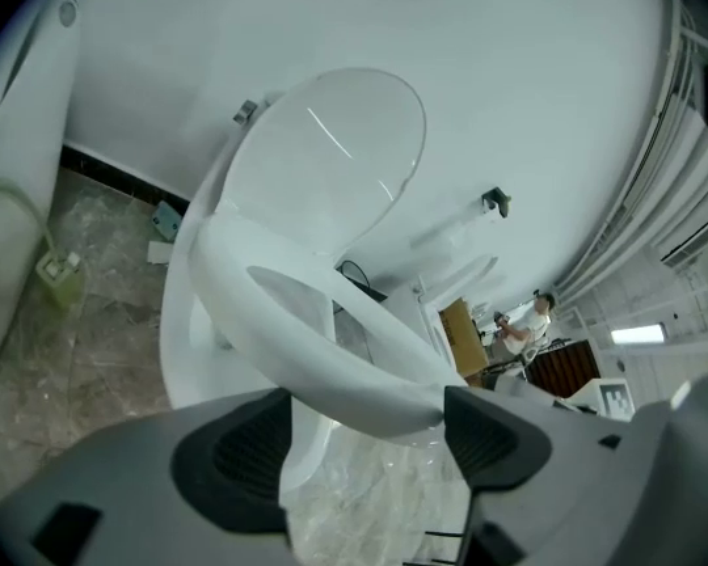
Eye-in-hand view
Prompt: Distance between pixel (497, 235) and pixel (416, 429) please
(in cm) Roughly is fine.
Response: 152 cm

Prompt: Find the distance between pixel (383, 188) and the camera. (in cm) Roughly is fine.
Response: 44 cm

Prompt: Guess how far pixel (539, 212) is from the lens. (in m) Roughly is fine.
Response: 1.01 m

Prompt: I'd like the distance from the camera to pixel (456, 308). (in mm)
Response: 1535 mm

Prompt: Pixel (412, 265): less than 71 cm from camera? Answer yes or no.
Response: No

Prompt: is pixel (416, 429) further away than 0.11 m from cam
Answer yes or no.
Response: No

